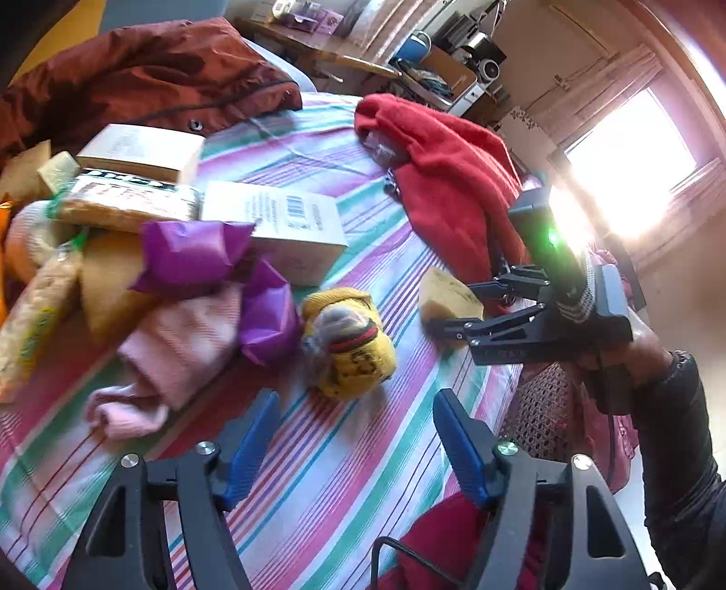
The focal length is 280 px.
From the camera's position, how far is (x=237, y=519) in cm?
11.7

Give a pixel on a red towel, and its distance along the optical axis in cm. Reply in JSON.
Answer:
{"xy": [449, 177], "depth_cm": 30.7}

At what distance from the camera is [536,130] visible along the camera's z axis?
174.4 centimetres

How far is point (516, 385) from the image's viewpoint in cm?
29.8

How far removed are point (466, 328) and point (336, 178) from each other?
0.718 feet

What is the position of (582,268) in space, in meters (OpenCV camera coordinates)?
(0.136, -0.028, 0.125)

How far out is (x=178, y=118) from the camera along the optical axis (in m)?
0.183

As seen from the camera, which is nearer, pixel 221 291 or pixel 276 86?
pixel 221 291

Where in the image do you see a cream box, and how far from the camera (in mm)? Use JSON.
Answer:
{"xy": [291, 227], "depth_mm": 166}

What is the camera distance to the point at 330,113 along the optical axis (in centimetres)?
36.5

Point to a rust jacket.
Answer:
(150, 77)

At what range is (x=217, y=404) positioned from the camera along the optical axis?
14.4 centimetres

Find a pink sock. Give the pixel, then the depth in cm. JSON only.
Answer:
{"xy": [168, 359], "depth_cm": 10.6}

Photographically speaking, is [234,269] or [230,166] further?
[230,166]

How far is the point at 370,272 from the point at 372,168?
0.605 ft

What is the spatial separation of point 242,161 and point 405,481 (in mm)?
323

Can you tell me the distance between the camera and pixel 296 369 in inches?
7.01

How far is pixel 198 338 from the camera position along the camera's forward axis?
0.386ft

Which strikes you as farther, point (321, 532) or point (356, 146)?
point (356, 146)

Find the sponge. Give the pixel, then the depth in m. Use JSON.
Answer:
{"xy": [447, 295], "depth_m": 0.245}

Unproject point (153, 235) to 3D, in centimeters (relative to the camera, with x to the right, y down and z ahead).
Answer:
(-8.4, -3.3, 8.9)

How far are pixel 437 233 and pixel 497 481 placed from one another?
0.297m
